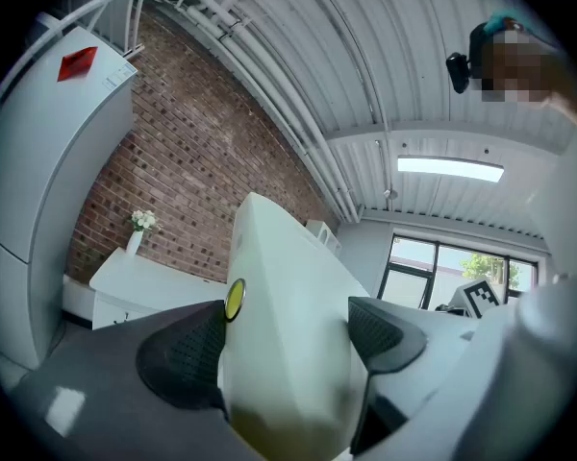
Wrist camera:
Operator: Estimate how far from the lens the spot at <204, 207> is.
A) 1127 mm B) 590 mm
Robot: A
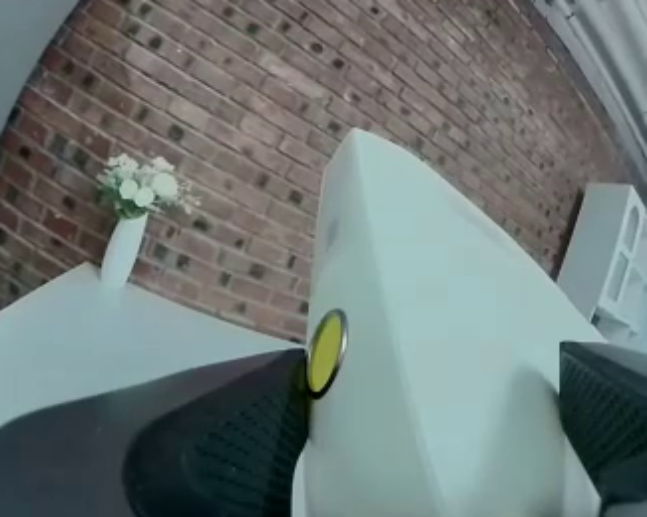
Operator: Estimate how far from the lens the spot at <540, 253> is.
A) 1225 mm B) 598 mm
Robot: A
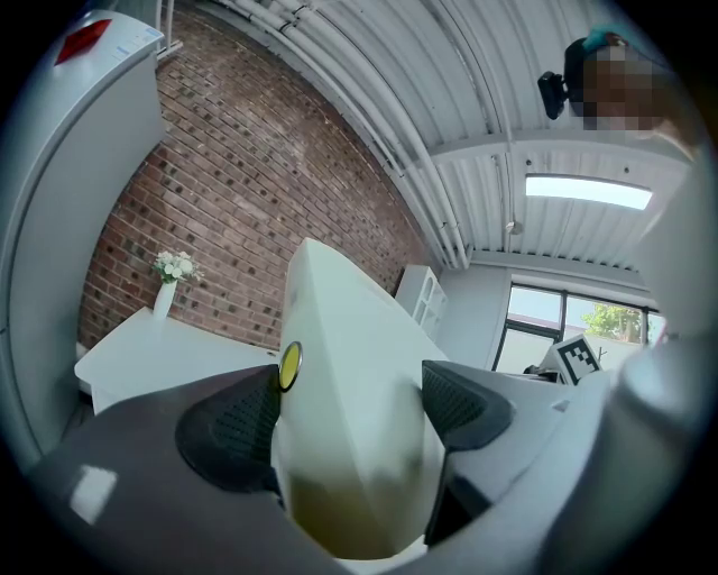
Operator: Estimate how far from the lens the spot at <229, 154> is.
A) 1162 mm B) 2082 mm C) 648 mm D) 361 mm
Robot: C
